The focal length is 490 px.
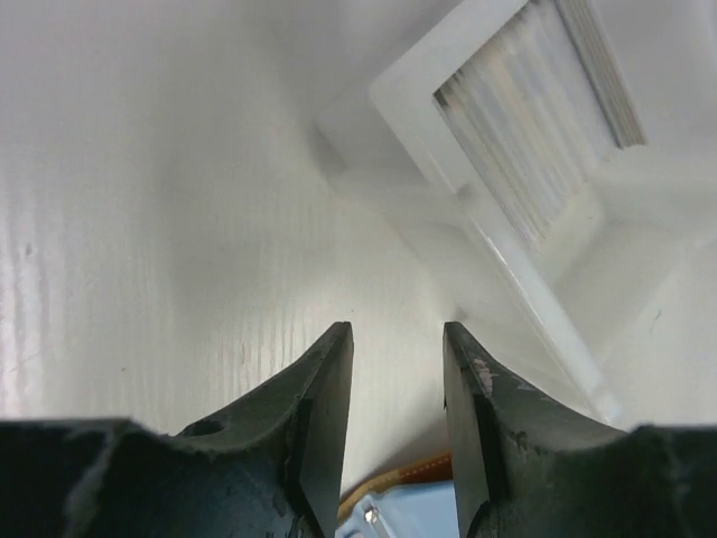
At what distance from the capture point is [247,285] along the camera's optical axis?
178mm

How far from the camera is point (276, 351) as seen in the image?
7.37 inches

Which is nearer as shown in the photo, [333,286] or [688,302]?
[333,286]

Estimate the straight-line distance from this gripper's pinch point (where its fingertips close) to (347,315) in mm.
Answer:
51

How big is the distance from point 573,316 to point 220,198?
16.9cm

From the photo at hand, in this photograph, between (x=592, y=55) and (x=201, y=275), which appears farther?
(x=201, y=275)

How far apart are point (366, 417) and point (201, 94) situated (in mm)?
142

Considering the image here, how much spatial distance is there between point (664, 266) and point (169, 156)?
21.4 centimetres

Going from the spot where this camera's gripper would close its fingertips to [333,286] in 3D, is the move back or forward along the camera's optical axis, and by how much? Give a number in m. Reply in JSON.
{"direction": "forward", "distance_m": 0.043}

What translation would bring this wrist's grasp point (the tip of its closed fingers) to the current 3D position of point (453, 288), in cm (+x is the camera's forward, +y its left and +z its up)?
(6.0, -2.9, 1.1)

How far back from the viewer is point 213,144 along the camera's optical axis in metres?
0.164

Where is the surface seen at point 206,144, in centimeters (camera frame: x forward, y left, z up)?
(16.3, 4.9, 4.1)

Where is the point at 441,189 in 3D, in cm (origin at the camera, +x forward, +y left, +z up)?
(11.7, -2.1, 1.9)

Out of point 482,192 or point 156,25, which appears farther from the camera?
point 156,25

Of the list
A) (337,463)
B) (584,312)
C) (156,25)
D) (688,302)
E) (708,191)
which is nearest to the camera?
(337,463)

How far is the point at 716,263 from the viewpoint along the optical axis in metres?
0.312

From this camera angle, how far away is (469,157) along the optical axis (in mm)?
121

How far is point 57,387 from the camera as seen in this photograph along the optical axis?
0.159 metres

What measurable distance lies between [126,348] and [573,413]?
0.142 m

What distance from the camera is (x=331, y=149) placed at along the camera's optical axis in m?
0.181

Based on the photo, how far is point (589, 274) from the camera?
0.237m

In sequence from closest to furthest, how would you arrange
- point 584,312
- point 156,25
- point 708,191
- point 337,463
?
point 337,463
point 156,25
point 708,191
point 584,312

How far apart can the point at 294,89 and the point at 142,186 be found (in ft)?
0.196

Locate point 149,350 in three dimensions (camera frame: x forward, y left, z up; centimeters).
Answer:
(16.8, 6.9, -2.7)

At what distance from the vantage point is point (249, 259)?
0.176m

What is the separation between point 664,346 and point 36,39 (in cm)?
35.3

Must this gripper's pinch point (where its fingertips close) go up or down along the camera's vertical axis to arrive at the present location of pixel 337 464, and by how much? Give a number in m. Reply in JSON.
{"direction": "down", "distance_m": 0.027}
